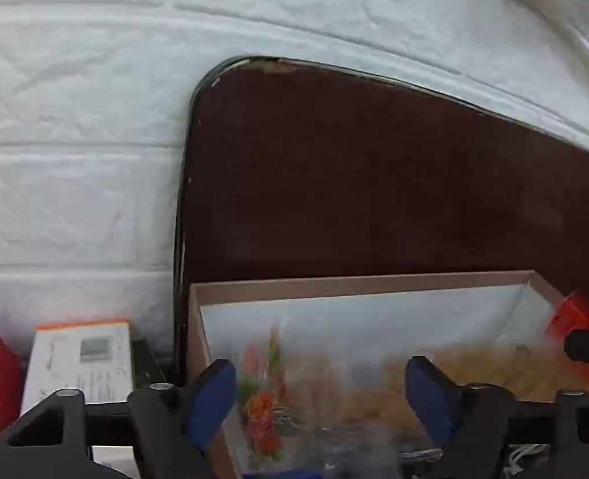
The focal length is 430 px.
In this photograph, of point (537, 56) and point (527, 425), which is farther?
point (537, 56)

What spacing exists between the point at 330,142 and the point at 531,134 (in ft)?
0.557

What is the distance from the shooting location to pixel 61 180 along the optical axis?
0.700 feet

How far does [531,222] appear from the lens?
0.332m

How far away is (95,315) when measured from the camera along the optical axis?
0.260 meters

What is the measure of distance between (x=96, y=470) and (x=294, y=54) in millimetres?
220

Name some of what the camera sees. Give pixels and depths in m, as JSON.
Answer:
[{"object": "matt dark-brown board", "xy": [421, 196], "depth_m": 0.280}, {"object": "smooth white-lined cardboard box", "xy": [363, 285], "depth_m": 0.291}, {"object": "rough white brick-textured wall", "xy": [19, 104], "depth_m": 0.184}]

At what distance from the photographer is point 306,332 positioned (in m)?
0.292

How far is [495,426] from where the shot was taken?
7.6 cm

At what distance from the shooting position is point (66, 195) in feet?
0.717

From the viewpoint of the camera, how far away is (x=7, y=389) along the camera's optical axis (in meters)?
0.200

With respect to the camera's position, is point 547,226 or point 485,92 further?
point 547,226

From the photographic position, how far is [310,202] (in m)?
0.255

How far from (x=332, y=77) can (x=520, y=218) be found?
209 mm

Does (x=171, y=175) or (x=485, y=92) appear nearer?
(x=171, y=175)

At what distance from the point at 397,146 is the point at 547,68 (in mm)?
167

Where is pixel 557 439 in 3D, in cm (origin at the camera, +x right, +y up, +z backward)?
(5.0, -3.8, -6.5)

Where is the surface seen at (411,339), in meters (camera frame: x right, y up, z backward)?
(0.096, -0.082, -0.338)
